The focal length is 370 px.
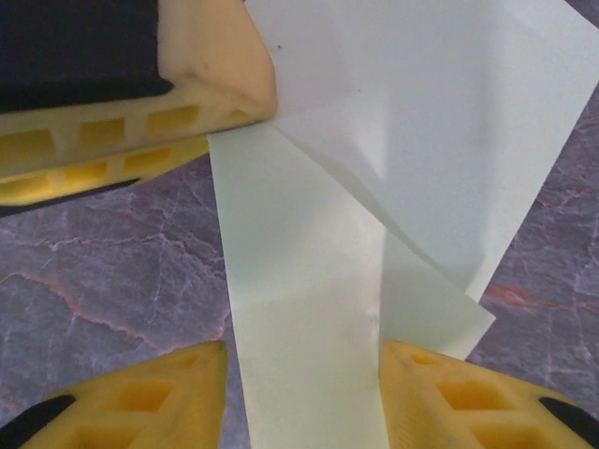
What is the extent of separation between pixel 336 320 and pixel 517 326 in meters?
0.05

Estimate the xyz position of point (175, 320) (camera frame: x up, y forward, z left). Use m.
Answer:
(-0.035, 0.131, 0.046)

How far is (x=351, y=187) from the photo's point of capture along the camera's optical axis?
0.382 feet

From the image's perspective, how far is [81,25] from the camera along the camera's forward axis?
4.5 centimetres

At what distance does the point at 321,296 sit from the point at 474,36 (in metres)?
0.10

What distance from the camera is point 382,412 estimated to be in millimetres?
105

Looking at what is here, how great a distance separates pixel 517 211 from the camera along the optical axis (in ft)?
0.37

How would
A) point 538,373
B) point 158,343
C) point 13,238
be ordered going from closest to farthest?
point 538,373, point 158,343, point 13,238

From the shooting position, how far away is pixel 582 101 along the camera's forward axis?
0.386 feet

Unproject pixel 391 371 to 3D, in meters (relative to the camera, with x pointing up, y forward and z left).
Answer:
(-0.034, 0.082, -0.020)

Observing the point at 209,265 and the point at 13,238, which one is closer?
the point at 209,265

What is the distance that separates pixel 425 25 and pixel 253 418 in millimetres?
140

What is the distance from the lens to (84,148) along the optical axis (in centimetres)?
6.1

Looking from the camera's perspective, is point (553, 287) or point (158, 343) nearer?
point (553, 287)

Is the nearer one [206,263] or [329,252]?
[329,252]

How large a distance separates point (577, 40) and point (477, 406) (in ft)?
0.40

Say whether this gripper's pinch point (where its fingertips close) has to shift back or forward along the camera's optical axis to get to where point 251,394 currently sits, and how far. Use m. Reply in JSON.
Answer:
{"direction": "forward", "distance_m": 0.017}

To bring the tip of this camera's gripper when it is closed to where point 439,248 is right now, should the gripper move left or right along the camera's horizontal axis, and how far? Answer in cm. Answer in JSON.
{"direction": "right", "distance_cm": 4.1}

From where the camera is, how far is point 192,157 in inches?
3.53

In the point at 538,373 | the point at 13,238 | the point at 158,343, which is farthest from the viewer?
the point at 13,238

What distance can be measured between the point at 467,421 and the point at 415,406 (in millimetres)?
10

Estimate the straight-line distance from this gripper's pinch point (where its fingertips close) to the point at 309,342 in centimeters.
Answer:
1.2

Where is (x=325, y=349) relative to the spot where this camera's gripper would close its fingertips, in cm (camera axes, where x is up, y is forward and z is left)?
(-0.2, 1.1, -0.6)

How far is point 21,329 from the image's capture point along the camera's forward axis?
14.4 centimetres

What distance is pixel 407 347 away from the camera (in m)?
0.09

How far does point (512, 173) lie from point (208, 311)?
0.11 metres

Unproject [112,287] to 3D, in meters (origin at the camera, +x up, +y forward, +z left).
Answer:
(-0.025, 0.139, 0.073)
